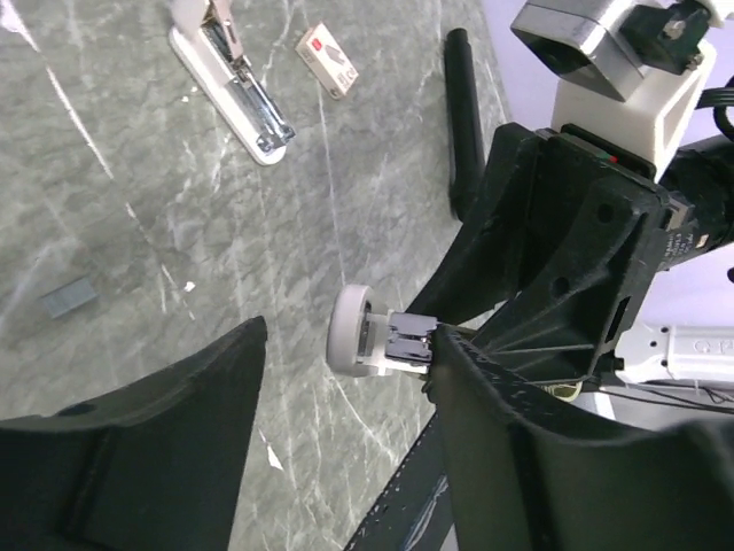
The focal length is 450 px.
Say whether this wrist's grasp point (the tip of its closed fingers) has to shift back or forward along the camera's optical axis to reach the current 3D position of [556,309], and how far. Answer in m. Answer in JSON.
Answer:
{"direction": "forward", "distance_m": 0.041}

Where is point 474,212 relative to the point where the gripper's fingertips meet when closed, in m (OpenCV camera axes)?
(0.059, -0.050, 0.071)

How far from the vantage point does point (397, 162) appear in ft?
1.51

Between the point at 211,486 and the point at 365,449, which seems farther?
the point at 365,449

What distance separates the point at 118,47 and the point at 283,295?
188 mm

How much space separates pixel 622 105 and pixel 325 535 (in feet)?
1.17

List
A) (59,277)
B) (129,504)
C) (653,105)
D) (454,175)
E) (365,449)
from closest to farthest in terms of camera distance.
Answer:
(129,504), (653,105), (59,277), (365,449), (454,175)

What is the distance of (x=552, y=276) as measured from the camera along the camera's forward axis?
0.18 m

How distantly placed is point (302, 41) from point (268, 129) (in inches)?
3.91

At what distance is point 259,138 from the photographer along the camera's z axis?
31.8 centimetres

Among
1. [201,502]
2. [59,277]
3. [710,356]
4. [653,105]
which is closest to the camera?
[201,502]

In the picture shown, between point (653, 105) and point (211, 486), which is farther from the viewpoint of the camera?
point (653, 105)

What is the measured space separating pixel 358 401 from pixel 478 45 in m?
0.52

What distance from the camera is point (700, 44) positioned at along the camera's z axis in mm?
150

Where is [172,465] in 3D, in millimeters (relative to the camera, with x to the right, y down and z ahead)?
(-32, 31, 75)

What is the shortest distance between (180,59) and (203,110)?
0.110 feet

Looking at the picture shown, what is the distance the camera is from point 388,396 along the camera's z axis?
0.43 meters

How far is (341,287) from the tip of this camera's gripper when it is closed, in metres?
0.24

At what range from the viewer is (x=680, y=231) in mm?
197

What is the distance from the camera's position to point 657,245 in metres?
0.17

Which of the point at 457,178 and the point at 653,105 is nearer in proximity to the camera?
the point at 653,105

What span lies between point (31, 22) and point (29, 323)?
15.4cm

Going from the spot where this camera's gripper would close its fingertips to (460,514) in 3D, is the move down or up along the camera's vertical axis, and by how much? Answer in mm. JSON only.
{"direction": "down", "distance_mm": 32}

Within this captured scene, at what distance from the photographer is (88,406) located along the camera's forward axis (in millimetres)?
78

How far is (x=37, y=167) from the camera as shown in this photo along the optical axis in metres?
0.23

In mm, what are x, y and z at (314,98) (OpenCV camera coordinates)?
(-43, -152, 378)

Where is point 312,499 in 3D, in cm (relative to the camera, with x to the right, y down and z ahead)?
(-4.2, 17.4, 35.1)
